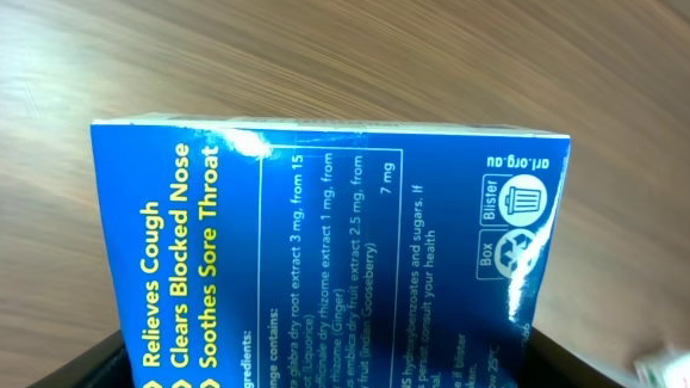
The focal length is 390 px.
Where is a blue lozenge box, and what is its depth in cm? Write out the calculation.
Position in the image: (328, 246)
Edge pixels: (108, 254), (544, 259)
Apparent size = √((544 - 108)² + (259 - 254)²) = 436 px
Physical size ≈ 7.5 cm
Distance from the camera = focal length · physical size / apparent size = 390 · 7.5 / 436 = 6.7 cm
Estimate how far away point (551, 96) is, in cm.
34.9
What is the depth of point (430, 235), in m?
0.07
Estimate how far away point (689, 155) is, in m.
0.40
